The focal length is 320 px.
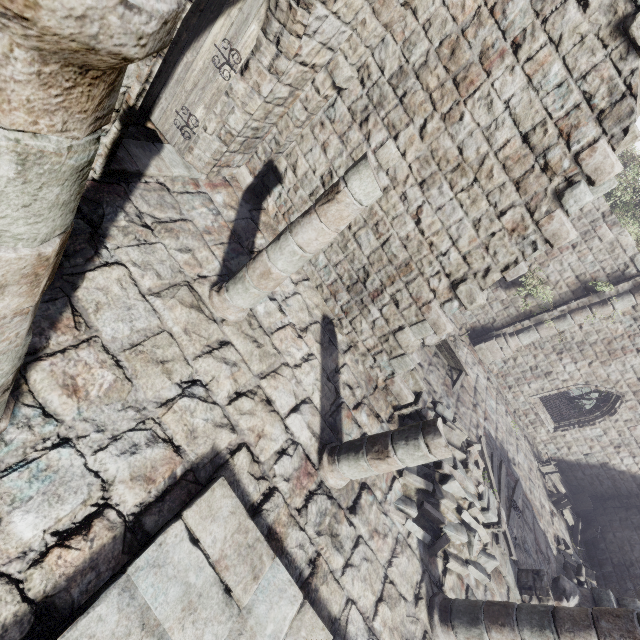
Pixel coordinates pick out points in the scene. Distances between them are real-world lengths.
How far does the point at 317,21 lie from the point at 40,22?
598 cm

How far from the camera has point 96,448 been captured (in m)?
3.48

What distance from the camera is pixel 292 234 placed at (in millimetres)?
4340

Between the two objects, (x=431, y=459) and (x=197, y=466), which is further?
(x=431, y=459)

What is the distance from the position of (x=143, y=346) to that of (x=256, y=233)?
381cm

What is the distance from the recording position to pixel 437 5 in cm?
520

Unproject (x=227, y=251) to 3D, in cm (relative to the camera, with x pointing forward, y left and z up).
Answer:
(629, 182, 135)

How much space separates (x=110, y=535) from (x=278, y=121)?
721cm

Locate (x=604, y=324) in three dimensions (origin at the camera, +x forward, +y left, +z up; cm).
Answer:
(1328, -1181, -19)

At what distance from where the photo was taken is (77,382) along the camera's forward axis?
3.64 meters

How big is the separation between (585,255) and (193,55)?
14878 millimetres

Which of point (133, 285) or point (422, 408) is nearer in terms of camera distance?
point (133, 285)

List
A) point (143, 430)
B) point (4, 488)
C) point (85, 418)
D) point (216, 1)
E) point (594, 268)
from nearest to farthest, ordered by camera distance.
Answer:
point (4, 488)
point (85, 418)
point (143, 430)
point (216, 1)
point (594, 268)

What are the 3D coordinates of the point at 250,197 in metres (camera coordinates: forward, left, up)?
(7.57, 1.64, 2.90)

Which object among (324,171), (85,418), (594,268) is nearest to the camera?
(85,418)

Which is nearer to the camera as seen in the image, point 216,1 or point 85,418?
point 85,418

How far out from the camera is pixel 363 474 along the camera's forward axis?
203 inches

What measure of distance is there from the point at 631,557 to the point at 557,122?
57.2 ft

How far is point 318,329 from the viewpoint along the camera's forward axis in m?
7.30

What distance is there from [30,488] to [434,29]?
822 cm

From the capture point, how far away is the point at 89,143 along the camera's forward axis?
984 millimetres

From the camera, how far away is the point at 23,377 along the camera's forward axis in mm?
3334

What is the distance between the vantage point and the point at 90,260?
14.4 feet
